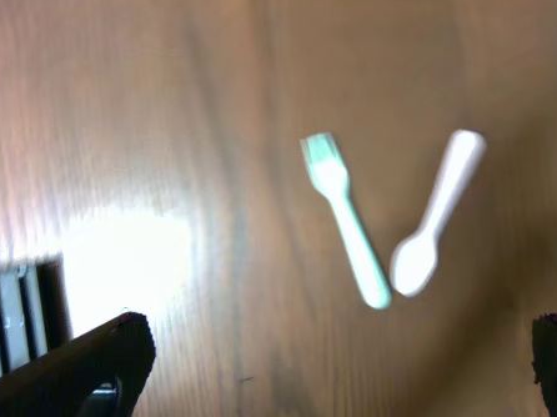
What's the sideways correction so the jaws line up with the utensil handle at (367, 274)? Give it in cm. 2.8 centimetres right or so.
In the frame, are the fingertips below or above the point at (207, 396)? The fingertips appear above the point at (207, 396) in the frame.
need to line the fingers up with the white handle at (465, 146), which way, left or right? Going by the photo, right.
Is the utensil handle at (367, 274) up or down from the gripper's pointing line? The gripper should go down.
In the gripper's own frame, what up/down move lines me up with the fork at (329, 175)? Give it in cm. In gripper coordinates, the vertical correction needed to align with the fork at (329, 175) is 7.4 centimetres down.
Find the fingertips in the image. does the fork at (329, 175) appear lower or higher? In the image, the fork at (329, 175) appears higher than the fingertips.
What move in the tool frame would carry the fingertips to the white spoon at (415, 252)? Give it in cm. Move 7.1 centimetres right, 13.6 centimetres down and 23.2 centimetres forward.
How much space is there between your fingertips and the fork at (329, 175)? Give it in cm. I estimate 27.3 centimetres.
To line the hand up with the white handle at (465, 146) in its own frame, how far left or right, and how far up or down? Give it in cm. You'd move 12.1 centimetres right and 5.6 centimetres down.
